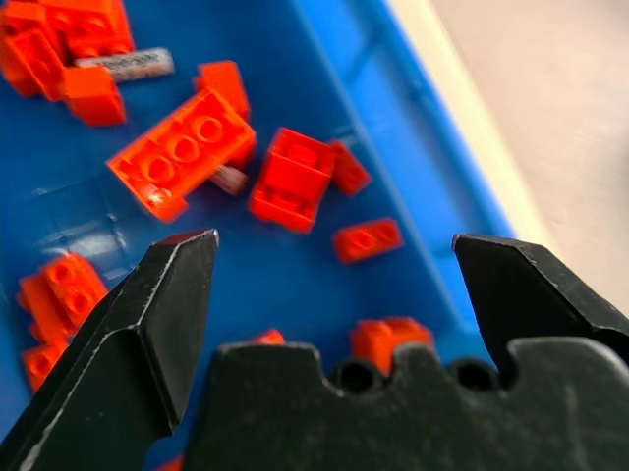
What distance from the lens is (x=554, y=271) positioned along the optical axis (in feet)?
0.228

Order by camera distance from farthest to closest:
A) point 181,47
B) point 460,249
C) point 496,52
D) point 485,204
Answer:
point 496,52 → point 181,47 → point 485,204 → point 460,249

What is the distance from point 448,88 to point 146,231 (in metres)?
0.209

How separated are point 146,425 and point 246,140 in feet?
0.466

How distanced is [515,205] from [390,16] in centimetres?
13.8

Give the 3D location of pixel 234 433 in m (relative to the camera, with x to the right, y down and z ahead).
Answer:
(-0.009, 0.023, 0.044)

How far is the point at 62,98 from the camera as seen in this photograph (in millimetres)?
193

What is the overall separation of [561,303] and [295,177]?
5.57 inches

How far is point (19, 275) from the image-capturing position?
175 mm

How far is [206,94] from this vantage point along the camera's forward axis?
18.5cm

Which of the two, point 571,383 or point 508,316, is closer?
point 571,383

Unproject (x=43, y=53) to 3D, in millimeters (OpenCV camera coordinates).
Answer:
(-128, -88, 185)

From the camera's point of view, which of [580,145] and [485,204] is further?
[580,145]

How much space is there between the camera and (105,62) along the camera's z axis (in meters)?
0.196

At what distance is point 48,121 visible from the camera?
0.633ft

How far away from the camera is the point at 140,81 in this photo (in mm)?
210

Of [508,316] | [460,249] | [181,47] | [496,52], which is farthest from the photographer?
[496,52]

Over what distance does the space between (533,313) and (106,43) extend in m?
0.225

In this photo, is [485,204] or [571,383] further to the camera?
[485,204]

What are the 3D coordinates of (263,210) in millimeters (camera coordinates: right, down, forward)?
(-22, -12, 191)

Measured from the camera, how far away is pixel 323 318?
0.644 feet

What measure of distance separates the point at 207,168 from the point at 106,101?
0.060 metres

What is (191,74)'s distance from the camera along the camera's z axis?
217 millimetres
